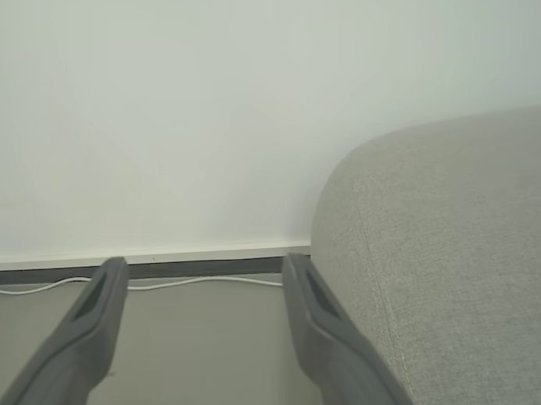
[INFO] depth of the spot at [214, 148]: 0.577 m
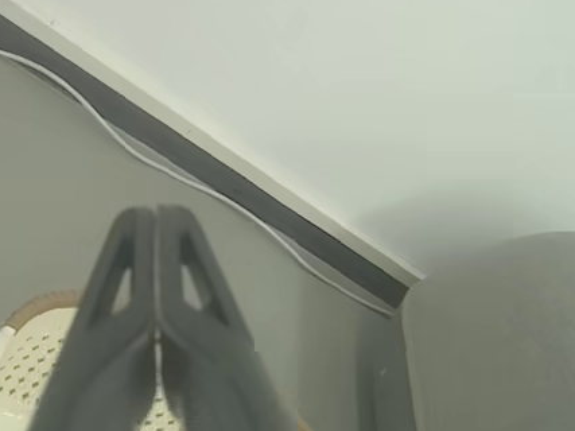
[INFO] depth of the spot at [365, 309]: 0.937 m
